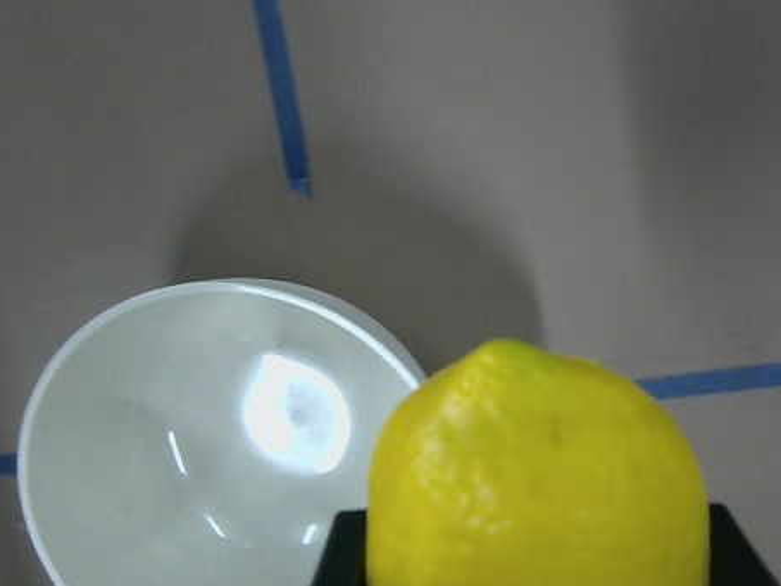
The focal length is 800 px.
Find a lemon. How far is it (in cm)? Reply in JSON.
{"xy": [540, 538], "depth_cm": 12.0}
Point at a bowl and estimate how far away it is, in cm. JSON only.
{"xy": [202, 426], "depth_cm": 30.9}
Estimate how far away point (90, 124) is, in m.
0.30
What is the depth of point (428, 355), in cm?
31.4
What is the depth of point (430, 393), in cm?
13.7
